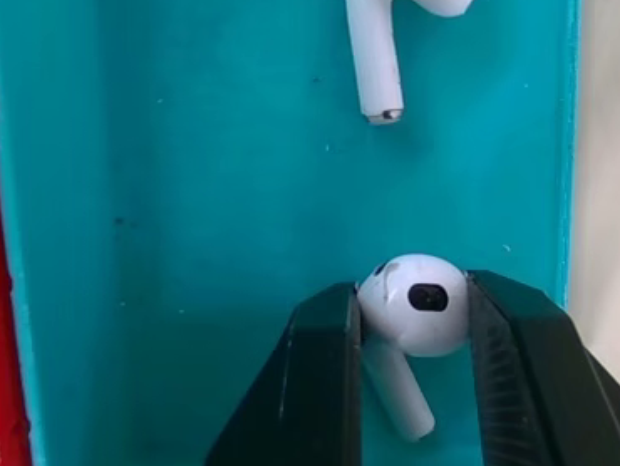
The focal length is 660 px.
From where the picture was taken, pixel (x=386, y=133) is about 11.6 cm away.
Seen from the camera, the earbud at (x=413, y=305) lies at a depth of 9.4 cm.
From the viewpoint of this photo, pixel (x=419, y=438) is 11.3 cm away.
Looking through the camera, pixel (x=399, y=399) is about 10.7 cm away.
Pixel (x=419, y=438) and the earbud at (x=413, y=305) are 3.2 cm apart.
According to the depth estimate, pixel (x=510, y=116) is 11.8 cm from the camera.
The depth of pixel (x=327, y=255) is 12.0 cm.
